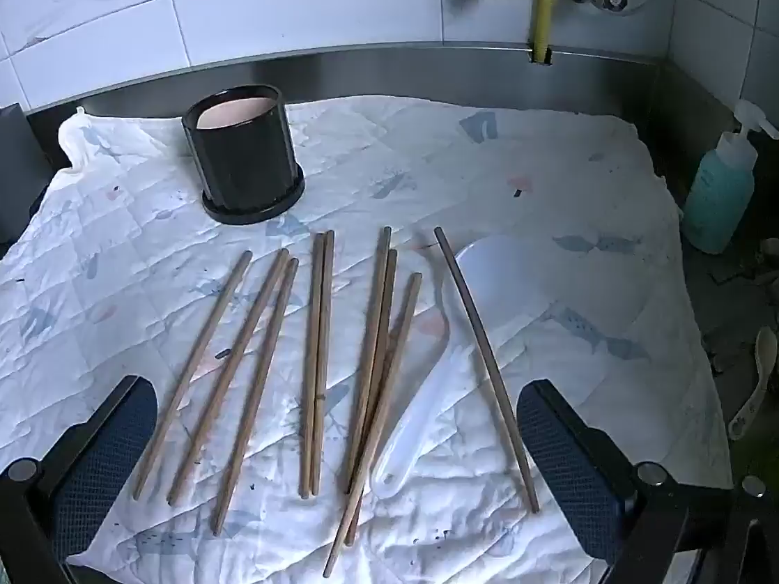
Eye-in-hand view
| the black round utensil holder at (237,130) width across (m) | 0.095 |
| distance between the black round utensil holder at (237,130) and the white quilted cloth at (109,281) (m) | 0.200 |
